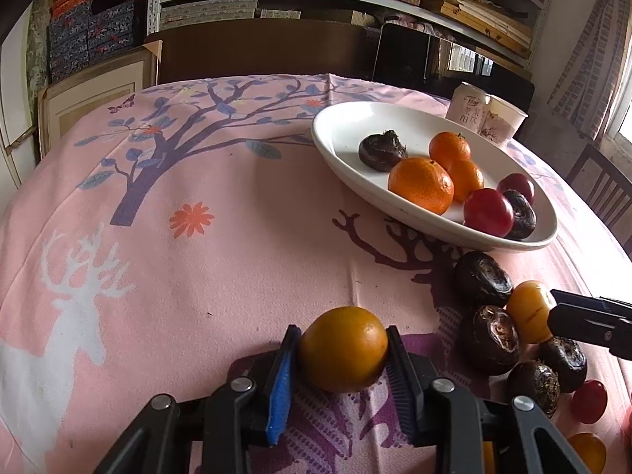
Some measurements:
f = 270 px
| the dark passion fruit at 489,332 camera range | 13 cm. |
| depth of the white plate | 25 cm. |
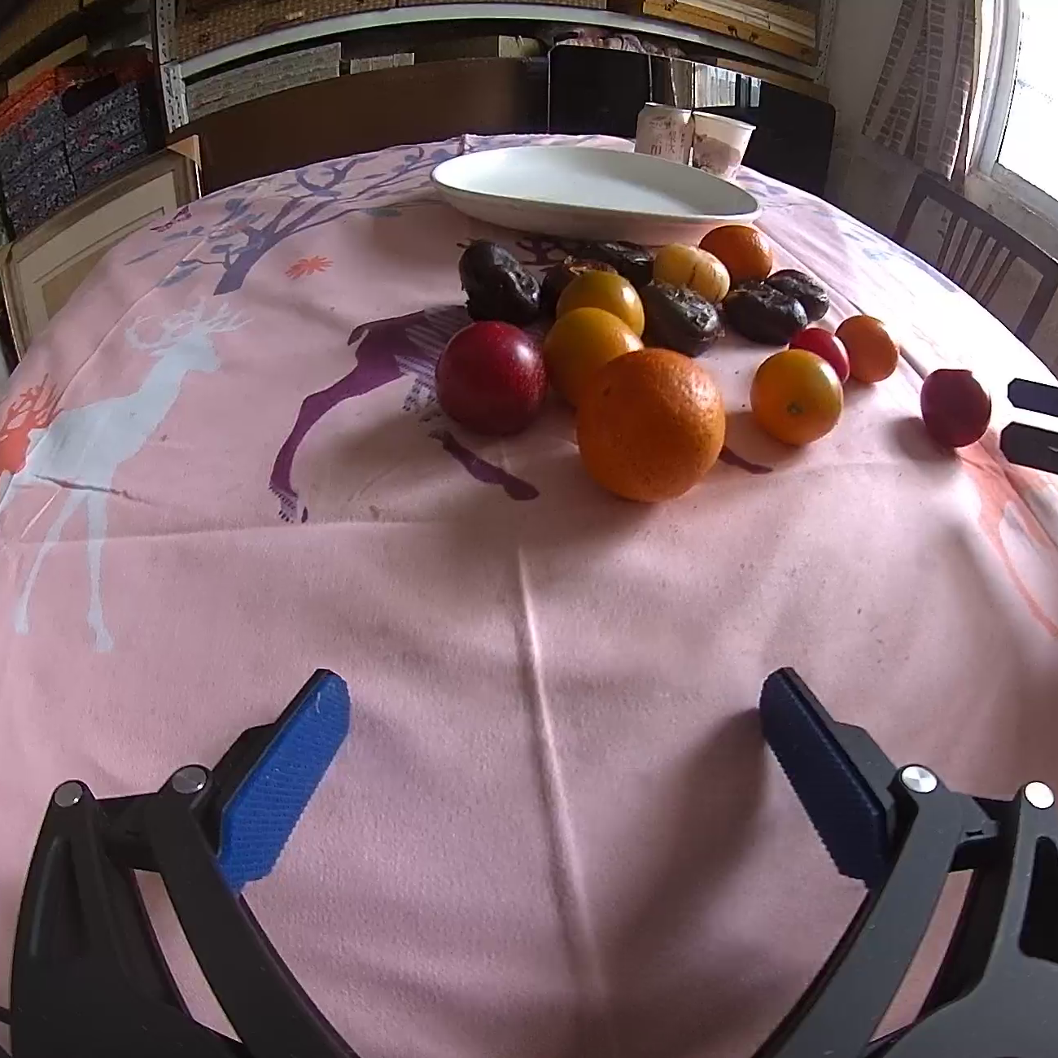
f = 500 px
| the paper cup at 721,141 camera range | 41 cm. |
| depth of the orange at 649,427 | 13 cm. |
